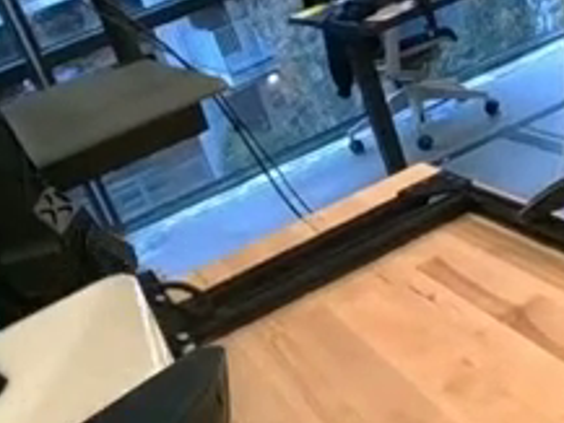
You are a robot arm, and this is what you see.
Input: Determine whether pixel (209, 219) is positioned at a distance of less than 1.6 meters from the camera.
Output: Nope.
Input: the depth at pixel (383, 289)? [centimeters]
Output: Close to 75.6 centimeters.
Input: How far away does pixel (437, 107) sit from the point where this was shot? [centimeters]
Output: Its depth is about 389.8 centimeters.
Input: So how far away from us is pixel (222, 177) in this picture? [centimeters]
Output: That's 370.8 centimeters.
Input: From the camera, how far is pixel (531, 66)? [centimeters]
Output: Around 406.0 centimeters.
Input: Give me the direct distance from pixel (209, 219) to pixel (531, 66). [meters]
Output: Best guess: 1.755 meters.
